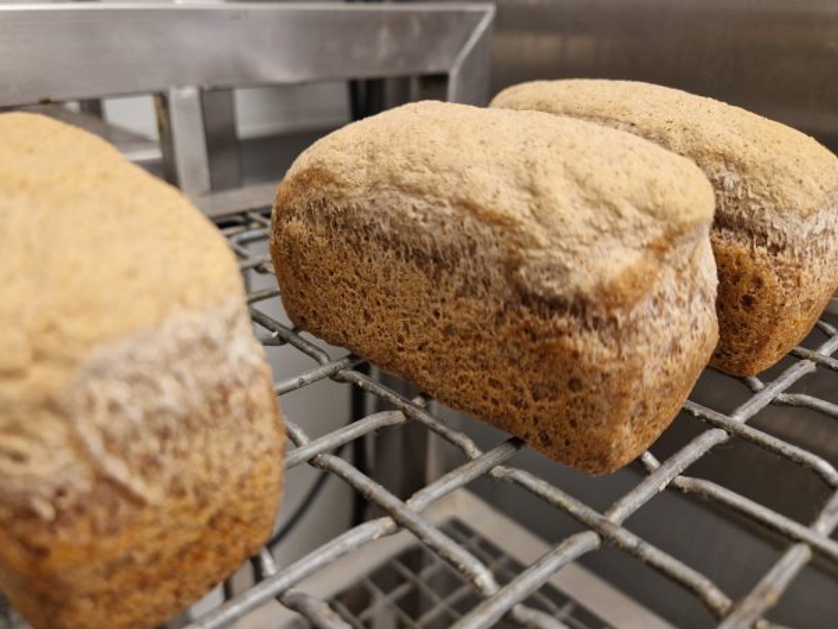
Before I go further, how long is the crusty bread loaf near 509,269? 170 millimetres, roughly.
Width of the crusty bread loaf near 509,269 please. My estimate is 113 millimetres.
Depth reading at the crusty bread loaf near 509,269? That's 380 millimetres.
